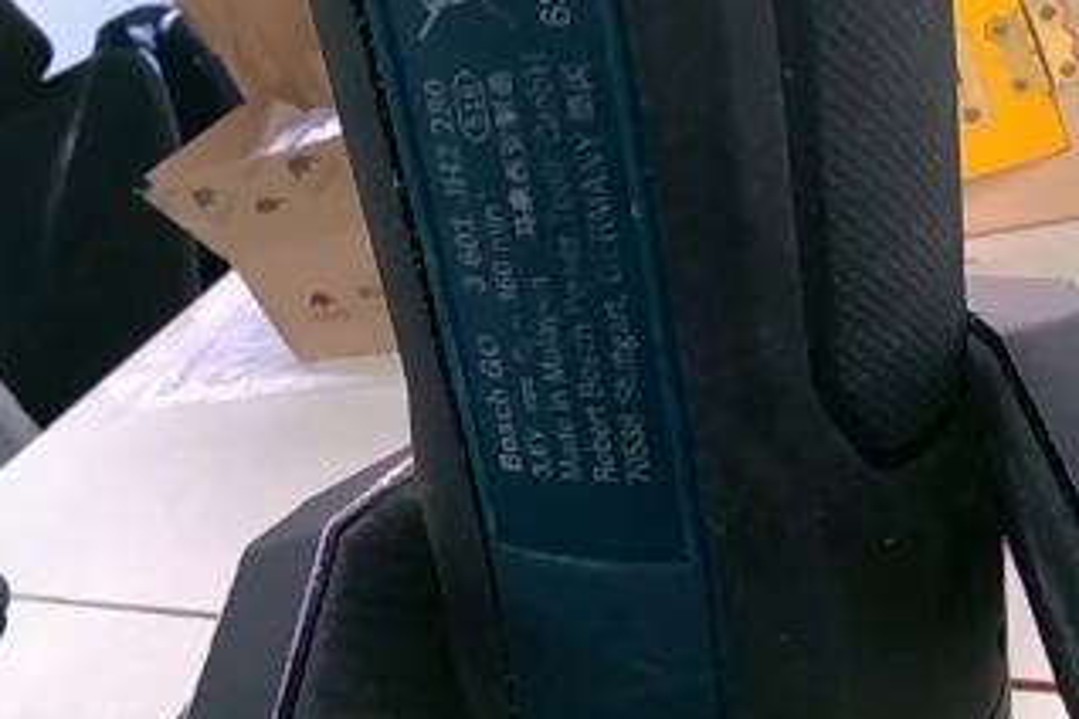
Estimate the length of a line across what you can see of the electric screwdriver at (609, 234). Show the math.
Actual size: about 3.1 cm
Edges: (386, 279), (955, 165)
Size in the image = sqrt((955 - 386)^2 + (279 - 165)^2) = 580 px
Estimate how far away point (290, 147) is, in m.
0.536
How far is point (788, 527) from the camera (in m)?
0.070
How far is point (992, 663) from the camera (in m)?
0.083
